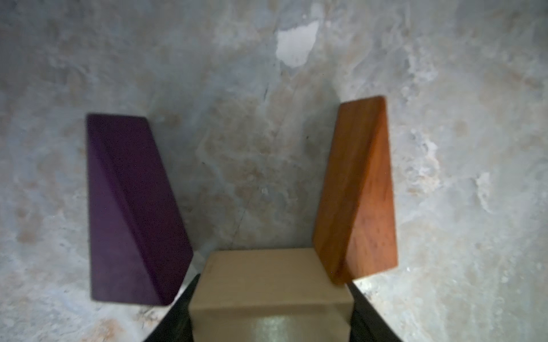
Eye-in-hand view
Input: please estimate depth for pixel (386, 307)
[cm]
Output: Roughly 11.5 centimetres from the viewpoint.
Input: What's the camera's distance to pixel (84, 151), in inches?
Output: I'd estimate 3.1 inches.
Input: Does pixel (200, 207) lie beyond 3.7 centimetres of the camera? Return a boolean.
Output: true
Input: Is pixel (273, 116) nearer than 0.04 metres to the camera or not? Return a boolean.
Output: false
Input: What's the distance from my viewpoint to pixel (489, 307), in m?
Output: The camera is 0.124 metres from pixel (489, 307).
